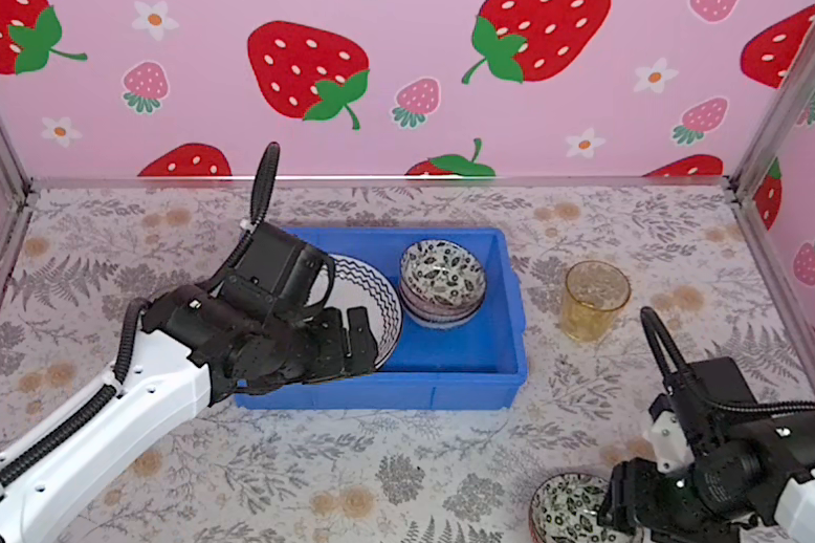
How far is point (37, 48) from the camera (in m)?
1.084
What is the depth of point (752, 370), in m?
1.024
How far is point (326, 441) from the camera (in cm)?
95.9
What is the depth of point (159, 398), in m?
0.518
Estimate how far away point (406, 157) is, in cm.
124.4
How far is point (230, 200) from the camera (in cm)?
122.4
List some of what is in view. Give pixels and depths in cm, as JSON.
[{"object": "black leaf pattern pink bowl", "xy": [443, 283], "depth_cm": 105.3}, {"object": "amber glass cup", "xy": [591, 288], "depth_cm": 105.7}]
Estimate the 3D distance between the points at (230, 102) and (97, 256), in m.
0.307
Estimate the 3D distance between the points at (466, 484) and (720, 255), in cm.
55.4
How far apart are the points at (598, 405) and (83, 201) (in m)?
0.829
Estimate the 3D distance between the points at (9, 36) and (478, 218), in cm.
73.4
